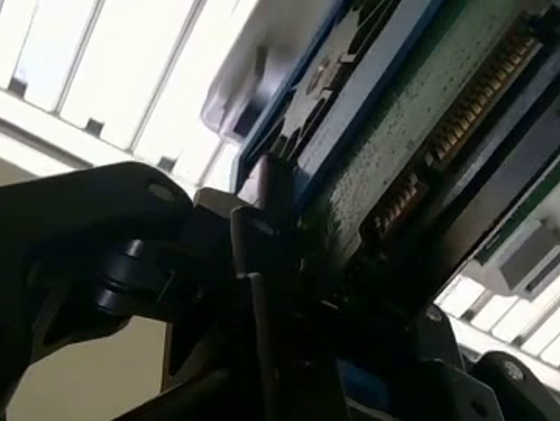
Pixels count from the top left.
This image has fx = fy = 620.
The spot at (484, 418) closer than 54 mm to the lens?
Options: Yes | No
No

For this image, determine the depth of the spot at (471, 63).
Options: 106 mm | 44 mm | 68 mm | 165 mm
106 mm

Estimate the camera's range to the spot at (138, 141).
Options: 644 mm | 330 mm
330 mm

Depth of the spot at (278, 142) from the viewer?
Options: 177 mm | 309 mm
177 mm

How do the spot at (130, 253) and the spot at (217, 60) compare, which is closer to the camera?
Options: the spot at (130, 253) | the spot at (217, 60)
the spot at (130, 253)

